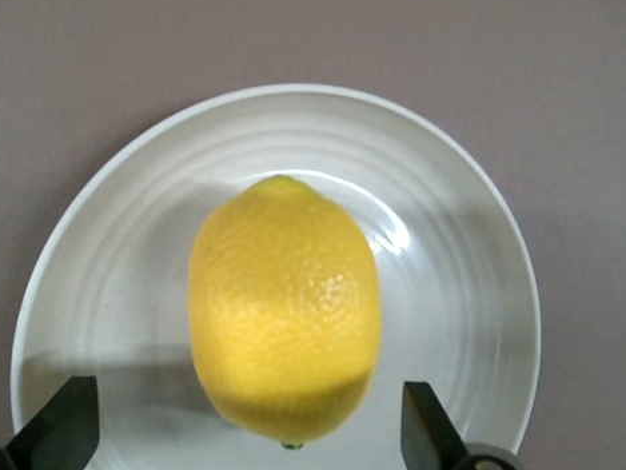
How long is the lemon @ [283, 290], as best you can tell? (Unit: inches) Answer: 3.2 in.
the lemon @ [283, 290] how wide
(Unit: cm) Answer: 5.5 cm.
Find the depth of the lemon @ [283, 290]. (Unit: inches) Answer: 5.5 in.
